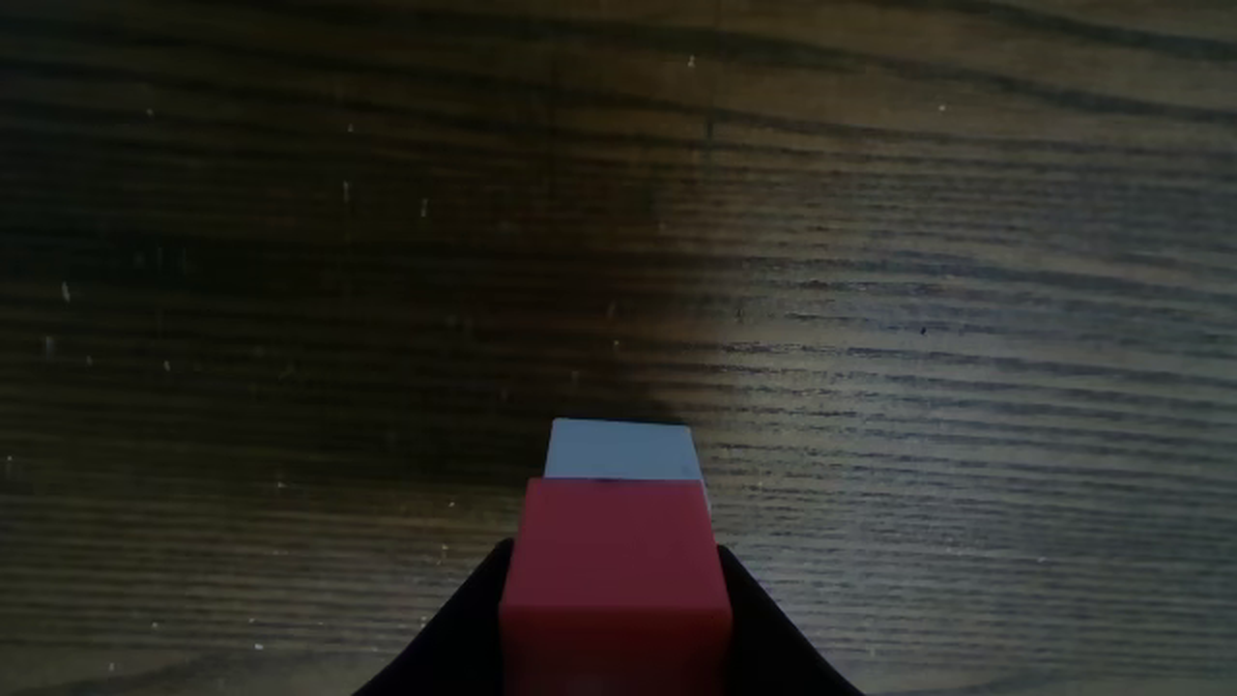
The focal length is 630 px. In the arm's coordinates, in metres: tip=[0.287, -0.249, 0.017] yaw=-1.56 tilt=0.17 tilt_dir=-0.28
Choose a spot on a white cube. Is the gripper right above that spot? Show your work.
White cube: pixel (623, 451)
Going straight down, the gripper lands at: (604, 490)
Offset right in the picture ≈ 0.002 m
Offset up in the picture ≈ 0.016 m
Picture right, in the arm's axes = (cos(yaw), sin(yaw)) = (cos(-1.56), sin(-1.56)) = (0.011, -1.000)
Picture up, in the arm's axes = (-sin(yaw), cos(yaw)) = (1.000, 0.011)
Move = offset right × picture right + offset up × picture up = 0.002 × (0.011, -1.000) + 0.016 × (1.000, 0.011) = (0.016, -0.002) m
Goal = tip + move = (0.287, -0.249) + (0.016, -0.002) = (0.303, -0.251) m
Length of the move = √(0.016² + (-0.002)²) = 0.016 m
Lined up (within 0.02 m)? 0.016 < 0.02, so yes
